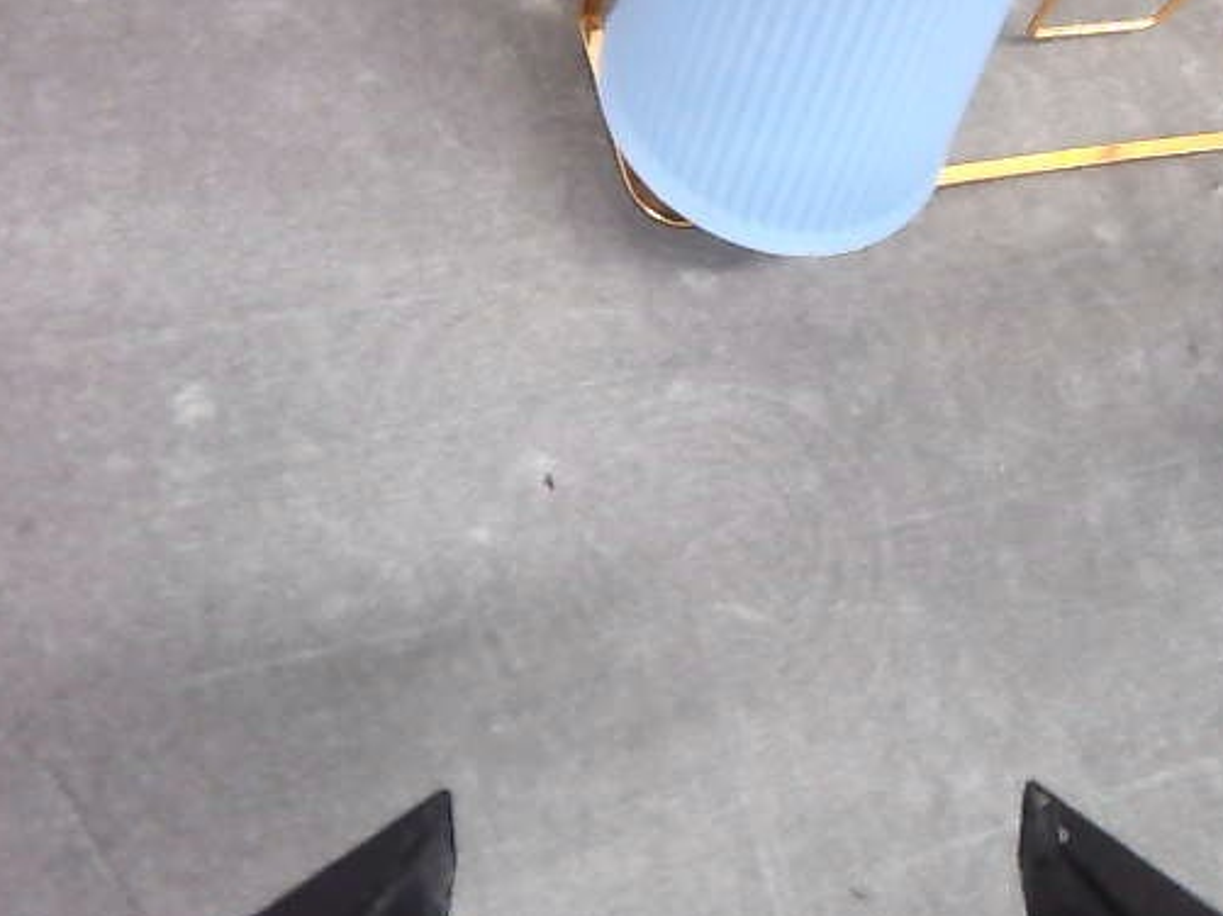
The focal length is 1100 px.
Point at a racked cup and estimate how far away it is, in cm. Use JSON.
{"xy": [785, 101], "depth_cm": 21.6}
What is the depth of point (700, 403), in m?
0.28
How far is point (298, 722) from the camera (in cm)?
24.0
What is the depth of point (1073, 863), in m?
0.11
